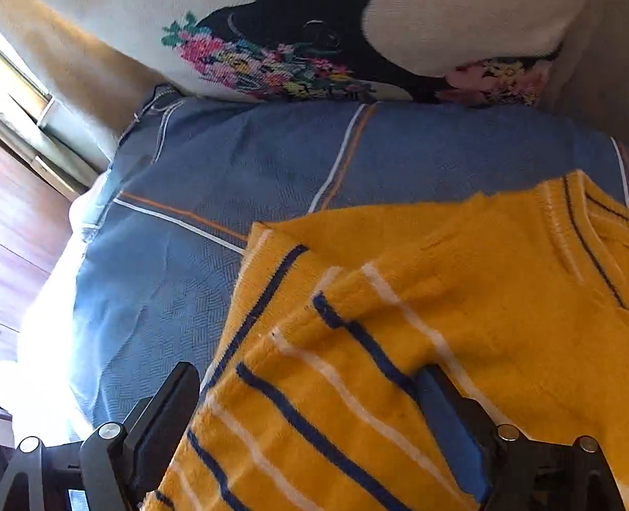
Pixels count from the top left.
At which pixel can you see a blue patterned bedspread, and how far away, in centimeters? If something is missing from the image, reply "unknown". (229, 213), 20.7 cm
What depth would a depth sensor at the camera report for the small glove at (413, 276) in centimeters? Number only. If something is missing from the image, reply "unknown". unknown
